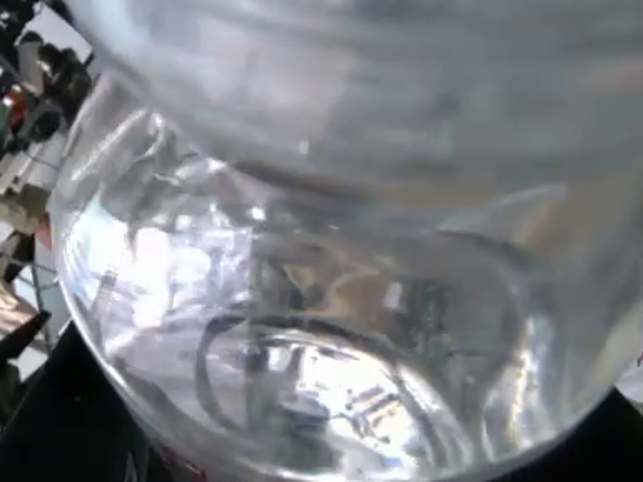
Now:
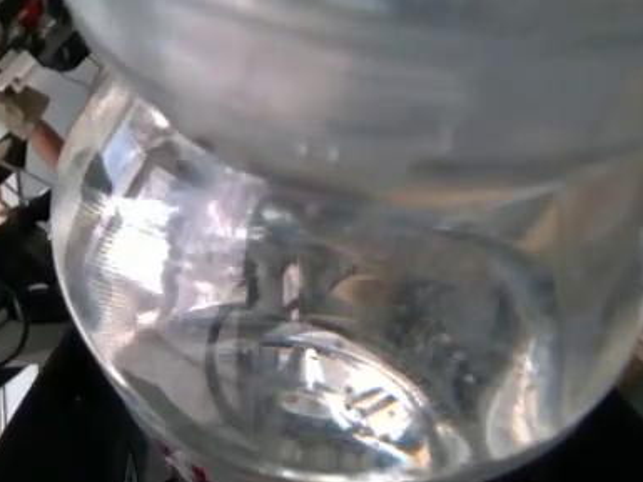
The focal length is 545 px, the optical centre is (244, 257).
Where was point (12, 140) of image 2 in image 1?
[19, 237]
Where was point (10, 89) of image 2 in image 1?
[10, 190]
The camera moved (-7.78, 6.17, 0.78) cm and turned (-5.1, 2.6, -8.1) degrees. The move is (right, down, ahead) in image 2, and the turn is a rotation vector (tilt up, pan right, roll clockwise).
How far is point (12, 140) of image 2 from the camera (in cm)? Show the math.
Match in image 1: (19, 237)
Lens distortion: small
With the camera's turn undone = (19, 237) rotated by (5.1, -2.6, 8.1) degrees = (-4, 153)
Disparity in x = -4 − 12 = -16 px
Pixels from centre = -4 − 244 = -248 px
Depth = (focal length × move right − pixels from centre × move ahead) / disparity = (545 × (-7.78) − (-248) × 0.78) / (-16) = (-4240.1 − (-193.44)) / (-16) = -4046.66 / (-16) = 252.9 cm
